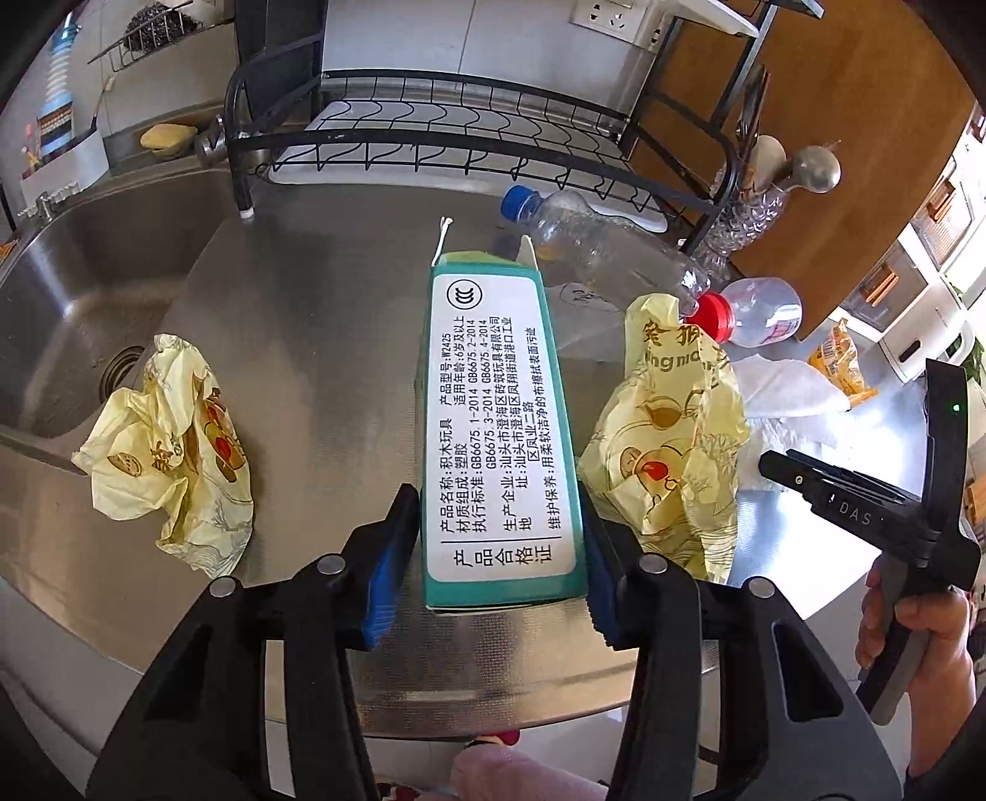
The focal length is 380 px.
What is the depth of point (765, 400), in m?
0.225
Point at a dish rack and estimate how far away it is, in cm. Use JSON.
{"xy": [462, 135], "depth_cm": 20.9}
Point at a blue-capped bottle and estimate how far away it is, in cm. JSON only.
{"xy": [591, 239], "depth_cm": 24.0}
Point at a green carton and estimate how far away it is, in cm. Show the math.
Location: (498, 401)
Endpoints: (423, 430), (568, 429)
Size in the image = √((568 − 423)² + (430 − 429)²) = 145 px
Real size ≈ 4.0 cm
Depth = focal length × real size / size in the image = 380 × 4.0 / 145 = 10.5 cm
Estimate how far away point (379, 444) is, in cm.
17.5
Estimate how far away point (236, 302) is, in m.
0.199
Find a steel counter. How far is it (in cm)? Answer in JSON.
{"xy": [320, 345], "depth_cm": 19.6}
